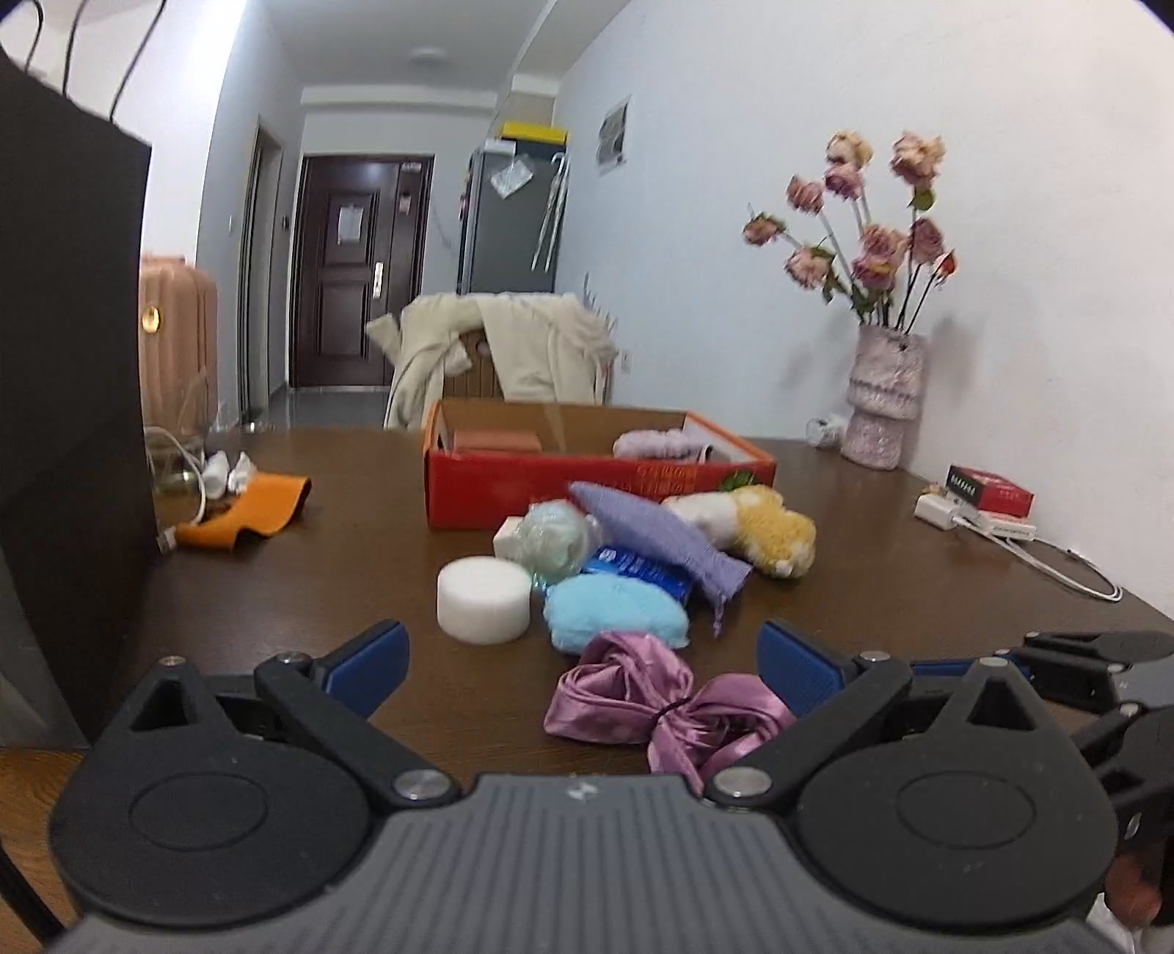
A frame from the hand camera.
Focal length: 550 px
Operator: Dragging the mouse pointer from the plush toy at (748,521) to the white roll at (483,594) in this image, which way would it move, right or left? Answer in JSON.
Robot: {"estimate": "left"}
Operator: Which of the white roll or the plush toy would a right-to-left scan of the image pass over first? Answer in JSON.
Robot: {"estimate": "the plush toy"}
